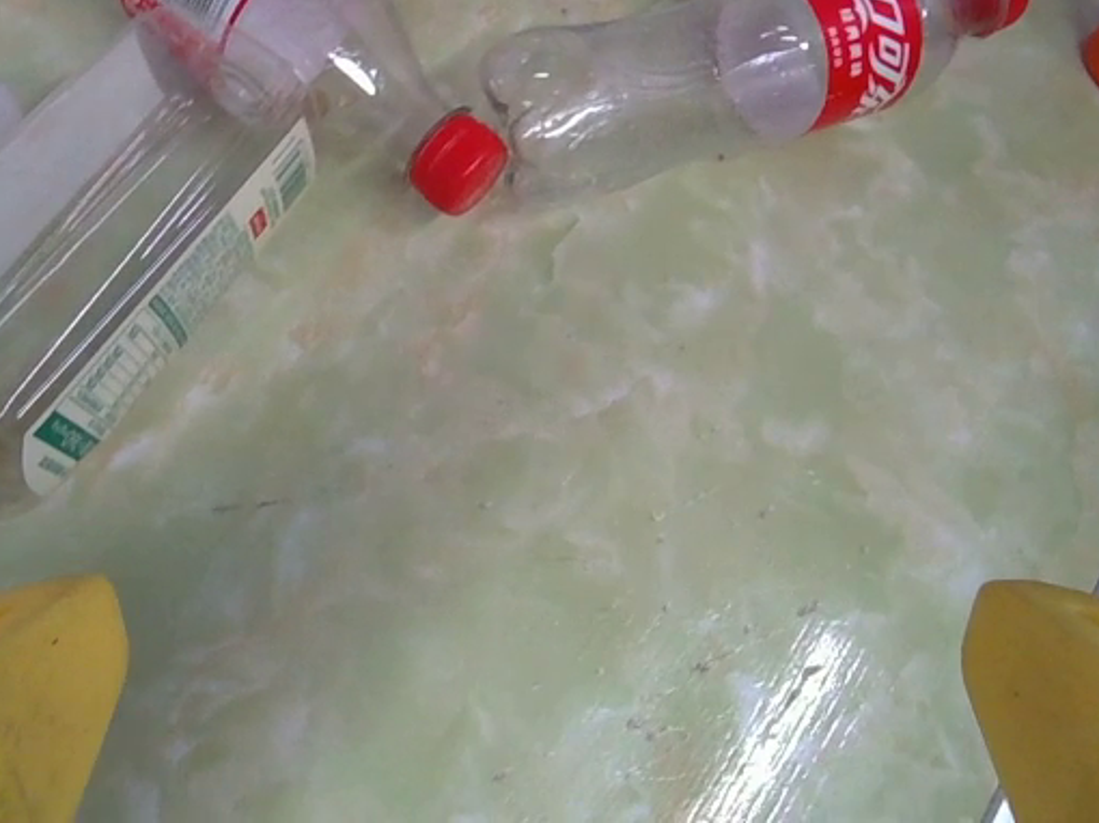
- Looking at the white-labelled bottle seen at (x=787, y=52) and the red cap seen at (x=457, y=164), which would be longer if you measured them in real life?
= white-labelled bottle
- Pretend the robot grabs the red cap seen at (x=457, y=164) and brings it to the red label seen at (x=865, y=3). Does the gripper carry it left or right in the frame?
= right
- With respect to the picture, does the red label head down or up to reach the red cap seen at (x=457, y=164)?
= down
